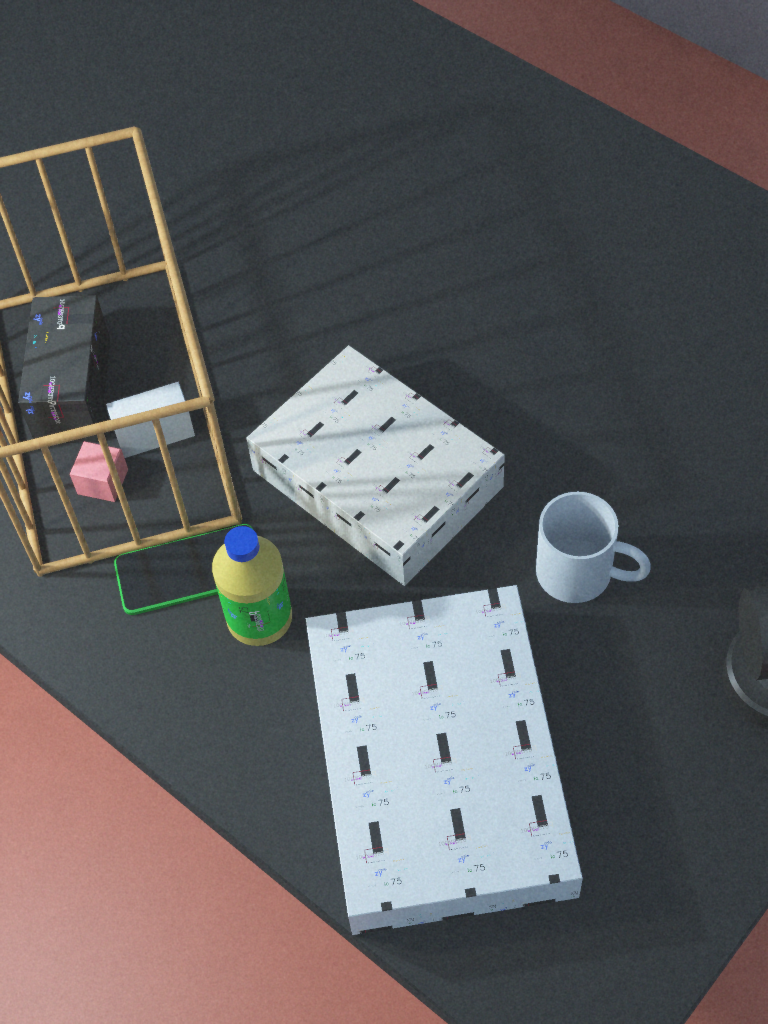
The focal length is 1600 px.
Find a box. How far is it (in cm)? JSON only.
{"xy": [440, 761], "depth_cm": 141.9}
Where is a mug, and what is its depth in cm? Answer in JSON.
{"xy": [581, 536], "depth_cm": 158.3}
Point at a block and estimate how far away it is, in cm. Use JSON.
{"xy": [96, 472], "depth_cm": 161.0}
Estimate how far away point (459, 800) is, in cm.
139.9
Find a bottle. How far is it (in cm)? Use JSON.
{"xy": [252, 587], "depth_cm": 145.7}
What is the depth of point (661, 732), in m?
1.48
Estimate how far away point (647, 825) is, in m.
1.44
